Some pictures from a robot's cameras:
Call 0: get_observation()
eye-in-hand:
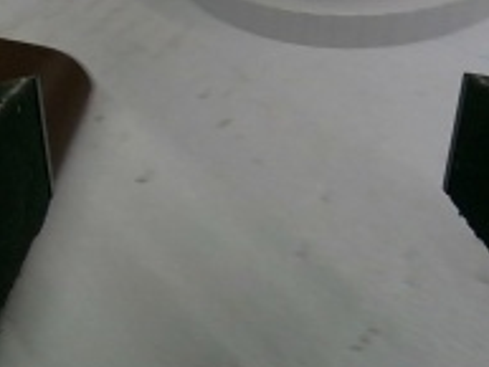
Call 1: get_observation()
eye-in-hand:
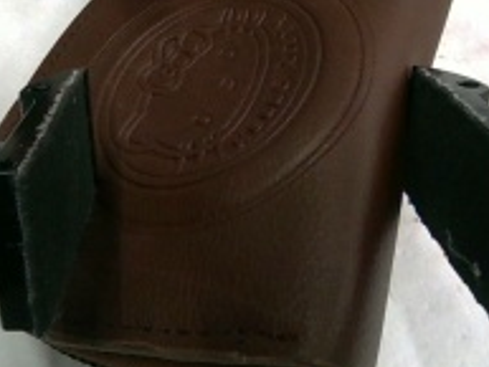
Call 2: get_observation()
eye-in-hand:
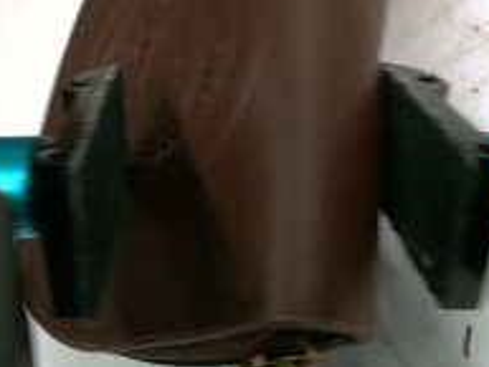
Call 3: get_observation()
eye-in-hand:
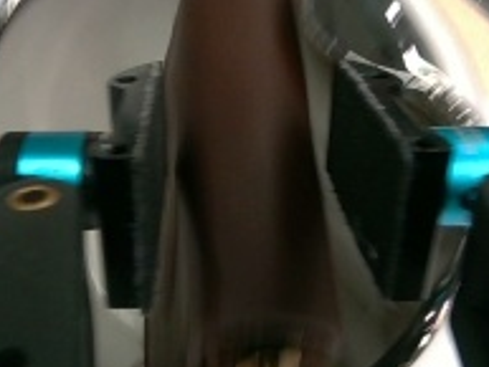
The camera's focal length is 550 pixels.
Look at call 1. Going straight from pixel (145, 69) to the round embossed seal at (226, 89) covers 0.02 meters.
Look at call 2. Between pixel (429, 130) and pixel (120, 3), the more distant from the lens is pixel (120, 3).
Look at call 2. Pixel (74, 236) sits 0.08 meters from the camera.
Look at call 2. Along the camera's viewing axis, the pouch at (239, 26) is 0.09 meters out.
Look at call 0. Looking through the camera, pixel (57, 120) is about 0.17 meters away.
